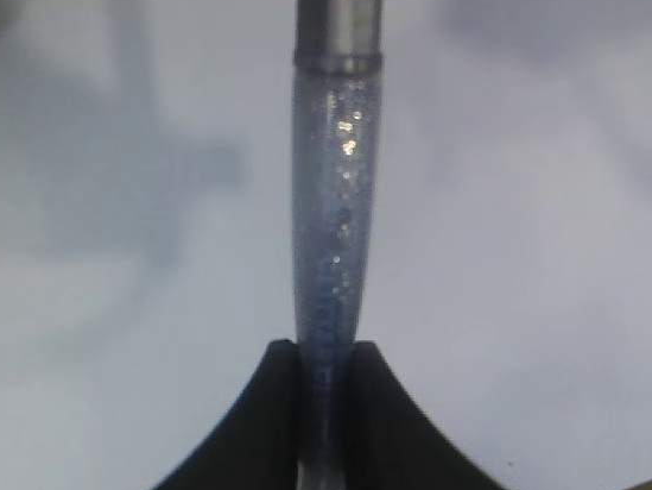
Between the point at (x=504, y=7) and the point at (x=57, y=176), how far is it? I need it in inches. That's roughly 8.2 in.
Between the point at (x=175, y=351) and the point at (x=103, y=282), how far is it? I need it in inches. That's roughly 1.7 in.
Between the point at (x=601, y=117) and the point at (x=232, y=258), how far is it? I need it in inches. That's roughly 7.3 in.
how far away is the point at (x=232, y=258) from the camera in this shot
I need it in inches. The point at (x=232, y=258) sits about 10.0 in away.
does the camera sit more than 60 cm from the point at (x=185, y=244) No.
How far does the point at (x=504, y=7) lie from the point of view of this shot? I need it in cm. 26.5 cm, roughly.
